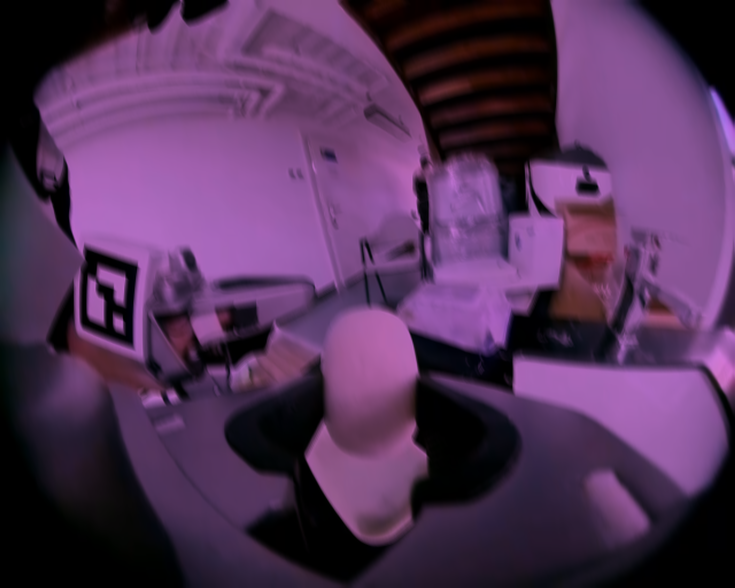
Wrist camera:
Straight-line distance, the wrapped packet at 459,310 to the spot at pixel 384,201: 3.20 m.
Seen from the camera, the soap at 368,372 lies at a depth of 0.09 m.
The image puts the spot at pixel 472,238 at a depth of 1.09 m.
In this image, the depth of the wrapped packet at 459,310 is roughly 0.22 m.
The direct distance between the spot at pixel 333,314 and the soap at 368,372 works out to 1.73 m.
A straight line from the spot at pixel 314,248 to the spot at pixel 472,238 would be 1.71 m long.
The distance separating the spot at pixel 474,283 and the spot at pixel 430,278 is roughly 0.64 m.
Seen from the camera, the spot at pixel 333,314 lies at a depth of 1.77 m.
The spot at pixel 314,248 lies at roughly 2.04 m from the camera.
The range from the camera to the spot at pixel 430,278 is 1.43 m.
